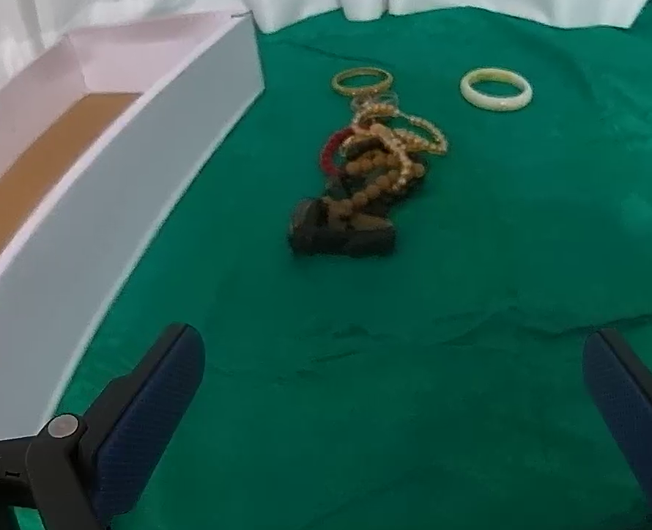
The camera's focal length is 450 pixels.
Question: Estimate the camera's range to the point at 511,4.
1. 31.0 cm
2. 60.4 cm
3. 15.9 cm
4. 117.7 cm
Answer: 2

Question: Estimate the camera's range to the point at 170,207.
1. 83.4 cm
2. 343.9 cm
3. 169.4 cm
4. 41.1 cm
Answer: 4

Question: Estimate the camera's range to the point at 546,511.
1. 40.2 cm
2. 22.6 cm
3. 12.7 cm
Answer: 2

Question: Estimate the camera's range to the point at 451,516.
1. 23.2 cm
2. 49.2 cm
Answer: 1

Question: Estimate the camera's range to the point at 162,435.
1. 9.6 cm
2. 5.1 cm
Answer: 1

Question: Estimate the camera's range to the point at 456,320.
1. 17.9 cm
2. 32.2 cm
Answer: 2

